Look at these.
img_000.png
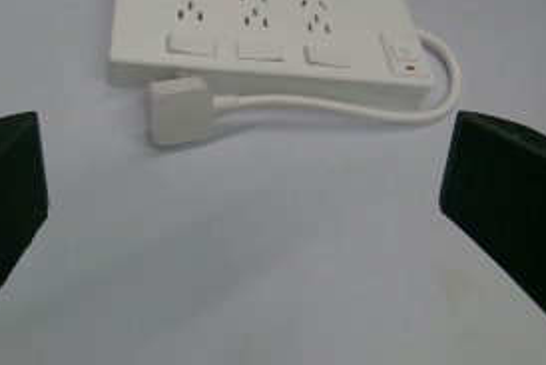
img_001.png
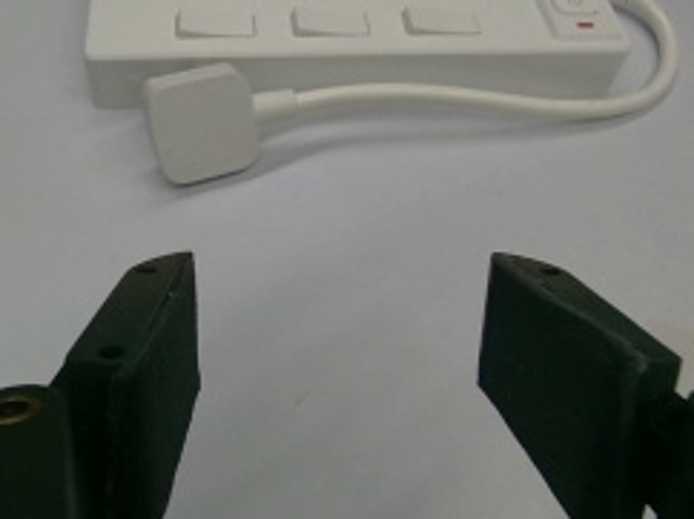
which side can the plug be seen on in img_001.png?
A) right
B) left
B
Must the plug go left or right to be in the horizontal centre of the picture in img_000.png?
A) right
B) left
A
